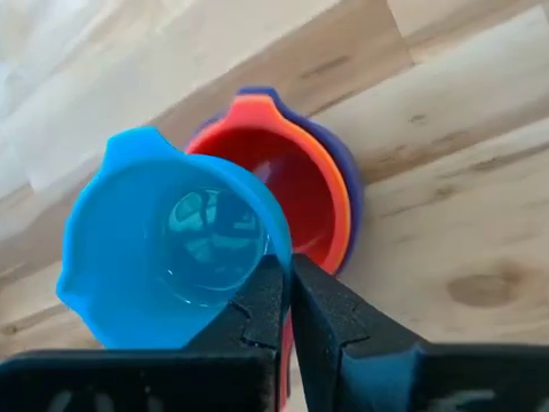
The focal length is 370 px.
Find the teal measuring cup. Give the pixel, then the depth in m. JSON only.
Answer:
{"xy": [169, 252], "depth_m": 0.135}

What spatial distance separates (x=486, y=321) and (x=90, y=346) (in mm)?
277

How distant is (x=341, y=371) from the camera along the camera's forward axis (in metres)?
0.061

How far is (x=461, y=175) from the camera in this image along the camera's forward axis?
0.176 m

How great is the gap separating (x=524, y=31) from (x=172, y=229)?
6.43 inches

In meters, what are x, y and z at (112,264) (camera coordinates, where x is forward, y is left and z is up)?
(0.123, 0.055, -0.020)

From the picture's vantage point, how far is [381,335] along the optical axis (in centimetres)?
6.3

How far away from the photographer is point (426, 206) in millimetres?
184

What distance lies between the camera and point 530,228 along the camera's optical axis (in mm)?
171

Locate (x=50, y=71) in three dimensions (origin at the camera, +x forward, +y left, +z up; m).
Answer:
(0.252, 0.158, 0.095)

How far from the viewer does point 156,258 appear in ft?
0.438

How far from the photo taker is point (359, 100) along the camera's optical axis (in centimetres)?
18.5

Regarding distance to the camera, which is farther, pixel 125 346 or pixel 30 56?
pixel 30 56

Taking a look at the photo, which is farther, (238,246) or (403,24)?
(403,24)

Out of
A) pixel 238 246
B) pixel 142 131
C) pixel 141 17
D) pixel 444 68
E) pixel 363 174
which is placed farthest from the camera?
pixel 141 17

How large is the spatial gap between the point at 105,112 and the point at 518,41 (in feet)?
0.752

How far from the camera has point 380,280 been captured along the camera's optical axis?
0.651ft

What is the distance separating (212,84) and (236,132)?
0.073 meters
